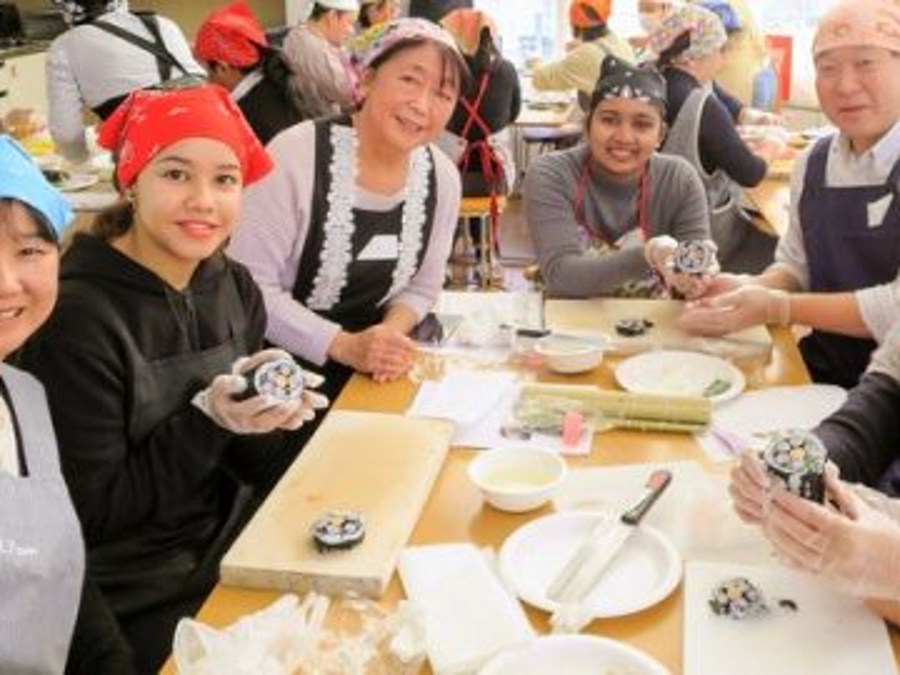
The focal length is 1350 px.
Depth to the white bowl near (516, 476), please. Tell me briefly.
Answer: Roughly 1.86 meters from the viewpoint.
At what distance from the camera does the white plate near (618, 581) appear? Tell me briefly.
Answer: 1.65 meters, roughly.
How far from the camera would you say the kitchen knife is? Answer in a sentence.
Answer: I'd say 1.68 meters.
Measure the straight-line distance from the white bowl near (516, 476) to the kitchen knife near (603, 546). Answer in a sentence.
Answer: It comes to 0.22 meters.
